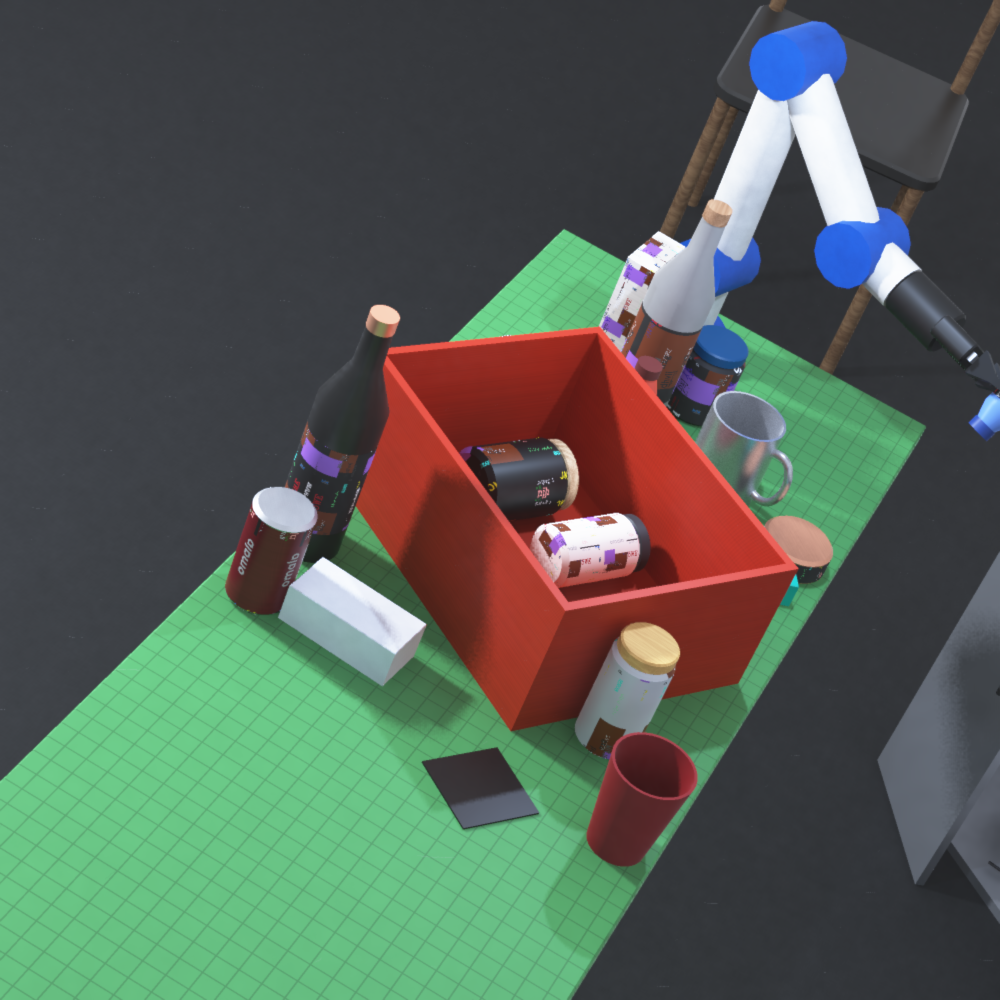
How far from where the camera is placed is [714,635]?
2.597 metres

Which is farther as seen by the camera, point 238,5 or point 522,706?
point 238,5

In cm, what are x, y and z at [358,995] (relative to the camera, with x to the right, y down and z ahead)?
(-12.4, 43.5, 220.5)

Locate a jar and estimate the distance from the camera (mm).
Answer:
[627, 687], 2470 mm

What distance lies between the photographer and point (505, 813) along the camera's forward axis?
95.66 inches

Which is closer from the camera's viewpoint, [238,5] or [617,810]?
[617,810]

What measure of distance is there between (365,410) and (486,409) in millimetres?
317

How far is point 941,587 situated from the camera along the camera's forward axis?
435.6cm

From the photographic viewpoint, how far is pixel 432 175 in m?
4.857

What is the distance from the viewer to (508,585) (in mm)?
2495

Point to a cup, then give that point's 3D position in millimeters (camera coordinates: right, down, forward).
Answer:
(639, 796), at (131, 278, 2353)

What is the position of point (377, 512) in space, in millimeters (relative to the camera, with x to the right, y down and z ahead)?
(-131, 13, 2681)

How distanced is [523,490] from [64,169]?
2.020 meters

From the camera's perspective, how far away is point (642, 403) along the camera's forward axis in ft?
9.039

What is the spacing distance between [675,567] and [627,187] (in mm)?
2420

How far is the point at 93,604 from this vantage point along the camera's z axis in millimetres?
3660

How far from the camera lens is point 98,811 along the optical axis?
2271mm

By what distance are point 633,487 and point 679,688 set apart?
26.3cm

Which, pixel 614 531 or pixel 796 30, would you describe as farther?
pixel 796 30
